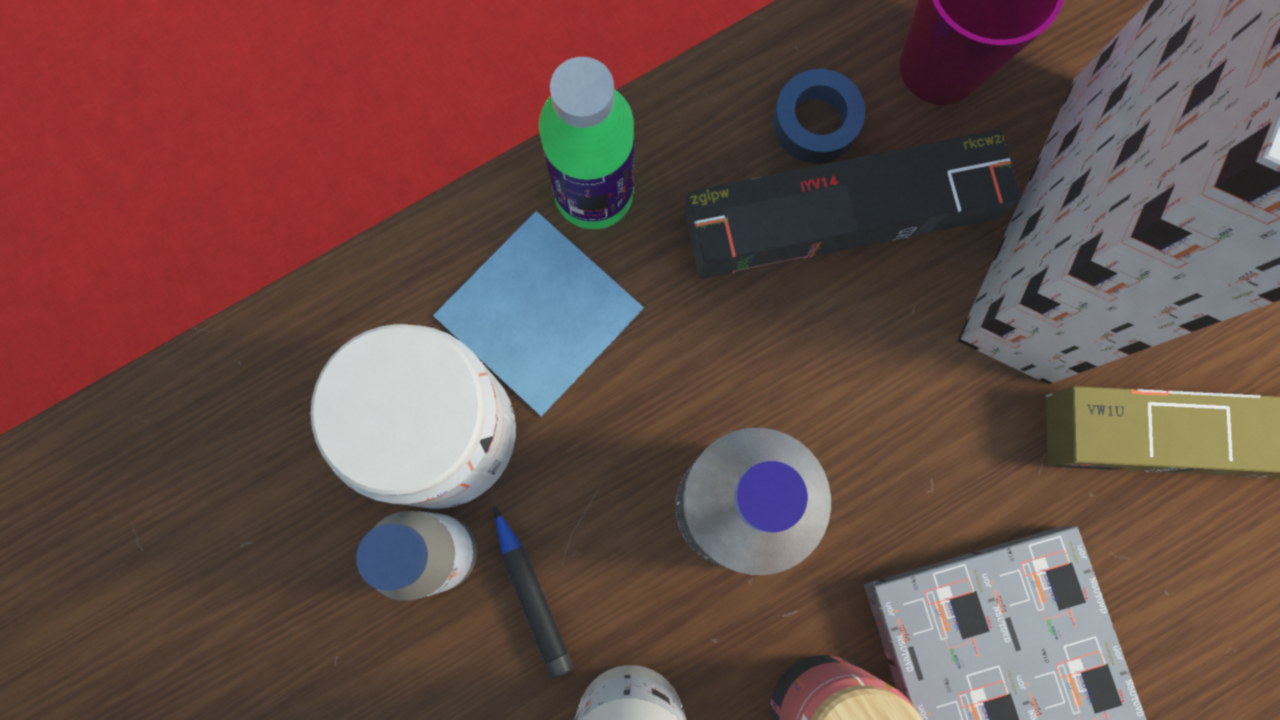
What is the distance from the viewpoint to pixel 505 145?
4.924 feet

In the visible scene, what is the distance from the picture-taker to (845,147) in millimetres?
593

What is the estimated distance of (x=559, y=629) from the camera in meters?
0.557

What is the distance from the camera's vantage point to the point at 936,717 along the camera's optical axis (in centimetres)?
52.6

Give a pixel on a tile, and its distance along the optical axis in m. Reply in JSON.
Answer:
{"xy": [538, 313], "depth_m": 0.586}

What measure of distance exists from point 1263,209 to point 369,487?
0.375 meters

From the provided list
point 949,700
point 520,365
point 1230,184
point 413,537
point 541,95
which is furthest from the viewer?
point 541,95

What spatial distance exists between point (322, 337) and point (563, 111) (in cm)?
22.3

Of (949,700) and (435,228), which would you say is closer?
(949,700)

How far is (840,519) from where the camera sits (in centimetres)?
56.9

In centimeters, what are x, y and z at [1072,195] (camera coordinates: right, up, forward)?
(21.7, 8.2, 49.2)

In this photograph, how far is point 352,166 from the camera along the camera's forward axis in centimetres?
149.3

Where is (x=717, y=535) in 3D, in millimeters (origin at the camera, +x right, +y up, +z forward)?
(35, -80, 447)

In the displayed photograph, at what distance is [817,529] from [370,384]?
0.221 metres

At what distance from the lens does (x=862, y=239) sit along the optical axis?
22.82 inches

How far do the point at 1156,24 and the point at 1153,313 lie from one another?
16.1 centimetres

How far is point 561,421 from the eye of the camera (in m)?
0.577

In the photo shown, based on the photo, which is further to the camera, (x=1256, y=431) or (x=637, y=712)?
(x=1256, y=431)
